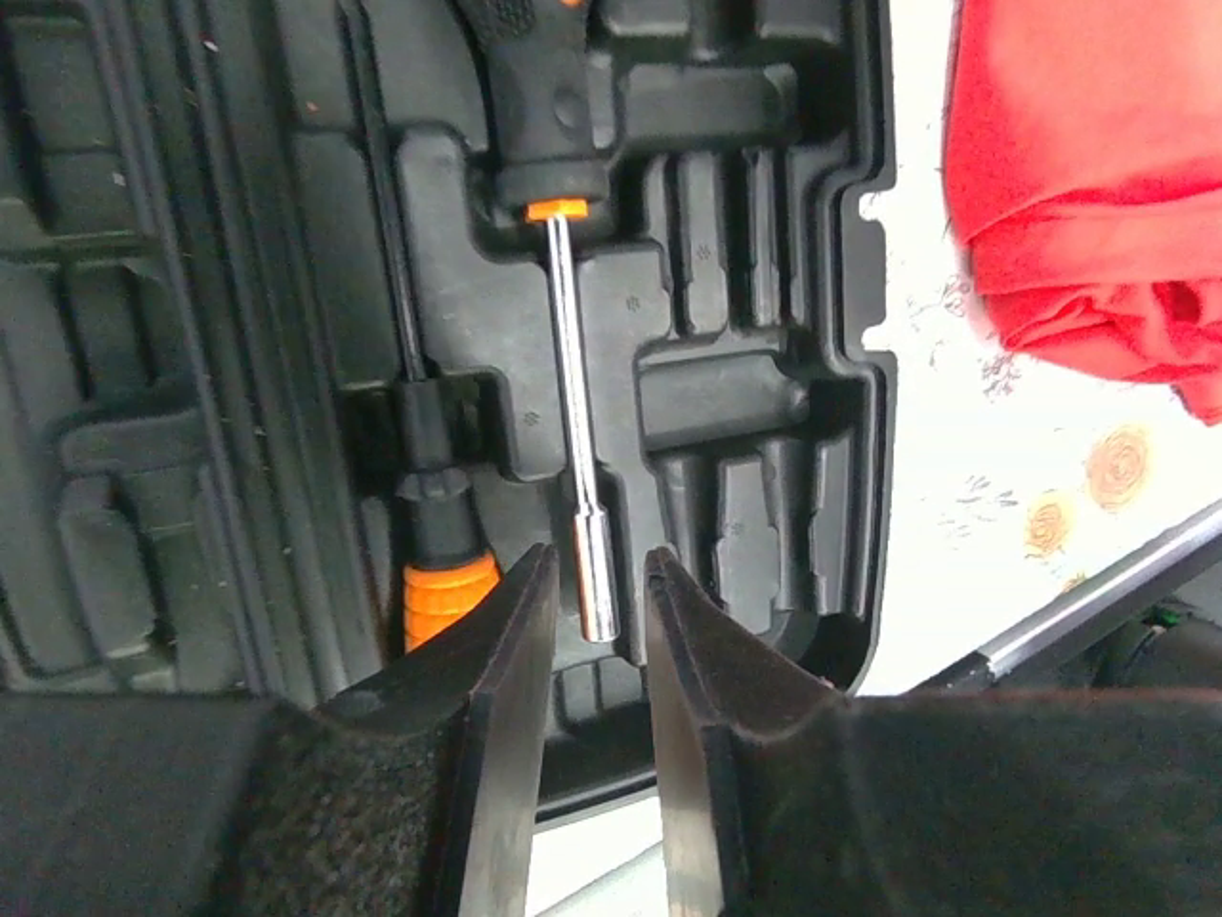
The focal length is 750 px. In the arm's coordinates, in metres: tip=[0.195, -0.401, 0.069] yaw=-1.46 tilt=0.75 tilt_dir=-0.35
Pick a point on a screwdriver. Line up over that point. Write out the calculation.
Screwdriver: pixel (531, 39)
Where the gripper would land: (541, 514)
Offset right in the image ≈ -0.003 m
Offset up in the image ≈ 0.104 m
Image right, in the arm's axes = (cos(yaw), sin(yaw)) = (cos(-1.46), sin(-1.46)) = (0.111, -0.994)
Image up, in the arm's axes = (-sin(yaw), cos(yaw)) = (0.994, 0.111)
Move = offset right × image right + offset up × image up = -0.003 × (0.111, -0.994) + 0.104 × (0.994, 0.111) = (0.103, 0.015) m
Target = tip + move = (0.195, -0.401) + (0.103, 0.015) = (0.298, -0.386) m
Distance to move = √(0.103² + 0.015²) = 0.104 m
Lined up to begin with (within 0.02 m)? 0.104 ≥ 0.02, so no
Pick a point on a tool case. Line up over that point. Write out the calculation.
Tool case: pixel (201, 447)
Where the gripper would land: (541, 514)
Offset right in the image ≈ -0.073 m
Offset up in the image ≈ 0.022 m
Image right, in the arm's axes = (cos(yaw), sin(yaw)) = (cos(-1.46), sin(-1.46)) = (0.111, -0.994)
Image up, in the arm's axes = (-sin(yaw), cos(yaw)) = (0.994, 0.111)
Move = offset right × image right + offset up × image up = -0.073 × (0.111, -0.994) + 0.022 × (0.994, 0.111) = (0.014, 0.075) m
Target = tip + move = (0.195, -0.401) + (0.014, 0.075) = (0.209, -0.326) m
Distance to move = √(0.014² + 0.075²) = 0.076 m
Lined up to begin with (within 0.02 m)? 0.076 ≥ 0.02, so no
